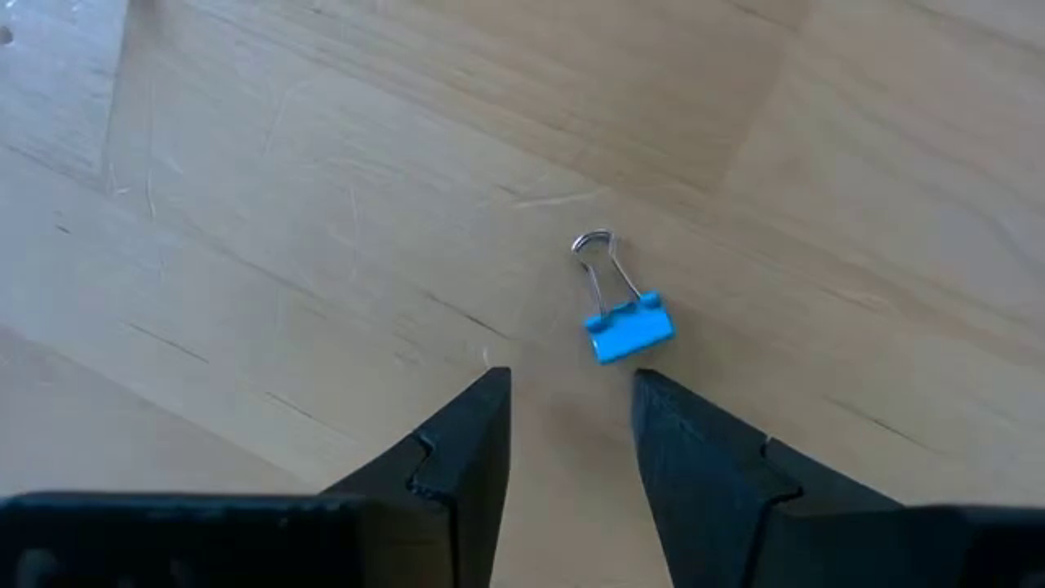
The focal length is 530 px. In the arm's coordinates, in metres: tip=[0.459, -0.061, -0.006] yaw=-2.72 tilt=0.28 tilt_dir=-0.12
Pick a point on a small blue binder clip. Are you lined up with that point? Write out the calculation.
Small blue binder clip: pixel (626, 327)
Spot straight below the gripper: (579, 384)
Error right in the picture ≈ 0.010 m
Error up in the picture ≈ 0.014 m
Picture right, in the arm's axes = (cos(yaw), sin(yaw)) = (cos(-2.72), sin(-2.72)) = (-0.912, -0.409)
Picture up, in the arm's axes = (-sin(yaw), cos(yaw)) = (0.409, -0.912)
Move = error right × picture right + error up × picture up = 0.010 × (-0.912, -0.409) + 0.014 × (0.409, -0.912) = (-0.003, -0.017) m
New position = tip + move = (0.459, -0.061) + (-0.003, -0.017) = (0.456, -0.078) m
Length of the move = √((-0.003)² + (-0.017)²) = 0.017 m
Lined up (within 0.02 m)? 0.017 < 0.02, so yes
